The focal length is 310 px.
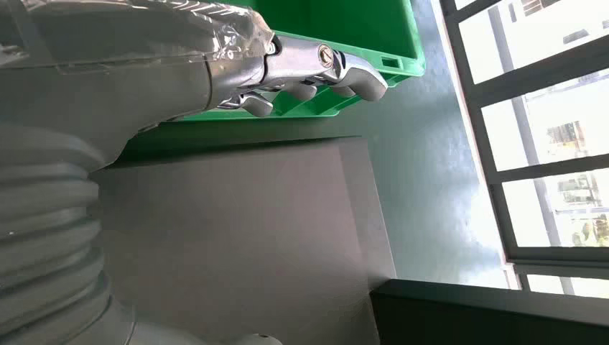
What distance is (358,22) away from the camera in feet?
0.950
